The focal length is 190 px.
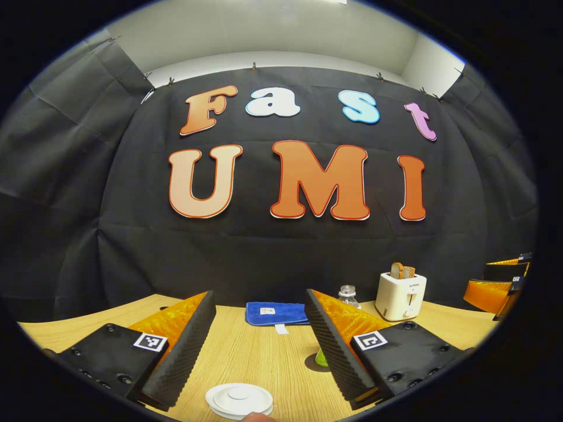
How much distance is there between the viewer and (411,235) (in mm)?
614

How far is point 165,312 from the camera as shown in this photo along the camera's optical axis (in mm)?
89

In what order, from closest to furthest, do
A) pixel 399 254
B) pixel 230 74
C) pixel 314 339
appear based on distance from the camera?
1. pixel 314 339
2. pixel 399 254
3. pixel 230 74

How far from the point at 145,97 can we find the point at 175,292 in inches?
47.70

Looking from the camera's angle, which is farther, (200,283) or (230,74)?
(230,74)

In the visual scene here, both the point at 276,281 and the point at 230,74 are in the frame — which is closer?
the point at 276,281

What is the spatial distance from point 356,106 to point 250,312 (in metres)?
1.083

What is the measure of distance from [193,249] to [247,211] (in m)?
0.269

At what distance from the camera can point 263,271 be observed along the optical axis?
0.639 m

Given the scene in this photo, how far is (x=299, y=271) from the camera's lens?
63.7 centimetres

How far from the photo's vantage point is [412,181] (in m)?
0.649

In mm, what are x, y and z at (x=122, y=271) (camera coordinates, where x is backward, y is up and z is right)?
(-539, -293, -662)

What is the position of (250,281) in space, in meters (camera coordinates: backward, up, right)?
(-0.636, -0.294, -0.107)

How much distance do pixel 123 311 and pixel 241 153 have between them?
0.787m

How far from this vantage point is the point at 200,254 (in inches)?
25.02

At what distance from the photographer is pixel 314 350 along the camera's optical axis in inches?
13.29

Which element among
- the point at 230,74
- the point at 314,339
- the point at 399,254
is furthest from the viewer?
the point at 230,74

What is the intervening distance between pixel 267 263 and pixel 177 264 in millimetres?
359

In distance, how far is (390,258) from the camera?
62.9cm

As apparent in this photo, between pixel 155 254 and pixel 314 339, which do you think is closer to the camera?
pixel 314 339

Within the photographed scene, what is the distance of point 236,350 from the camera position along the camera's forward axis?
0.325 metres

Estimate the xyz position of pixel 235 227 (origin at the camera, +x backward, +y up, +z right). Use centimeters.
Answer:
(-64.9, -6.8, -16.3)

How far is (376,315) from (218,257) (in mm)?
625
